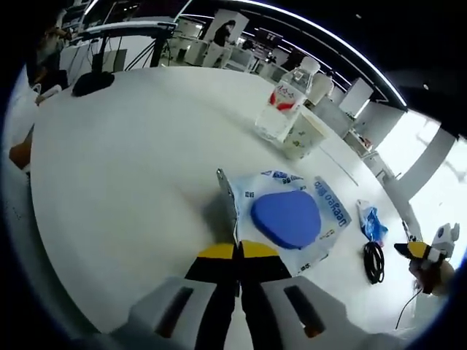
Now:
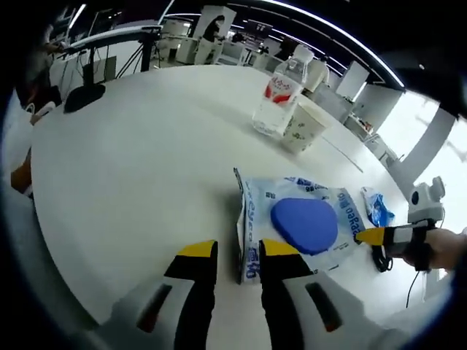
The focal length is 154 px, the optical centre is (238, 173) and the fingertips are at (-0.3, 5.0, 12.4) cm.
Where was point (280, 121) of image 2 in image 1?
[282, 128]
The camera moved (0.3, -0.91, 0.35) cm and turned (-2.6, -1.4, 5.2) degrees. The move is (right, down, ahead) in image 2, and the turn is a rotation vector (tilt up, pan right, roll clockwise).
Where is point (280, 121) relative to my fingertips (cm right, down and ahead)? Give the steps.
Match in image 1: (282, 128)
Lens distortion: small
With the camera's turn undone = (282, 128) rotated by (2.6, 1.4, -5.2) degrees = (282, 116)
Parallax in y = 116 − 121 = -5 px, too small to triangulate
Estimated depth ≈ 25.7 cm
Right of the camera ≈ 7.5 cm
Down from the camera ≈ -9.3 cm
From the fingertips = (right, down, depth) − fingertips = (7.5, -9.3, 25.7) − (-0.3, 5.0, 12.4) = (7.8, -14.3, 13.3) cm
If I closed now, would that point be between the fingertips? no
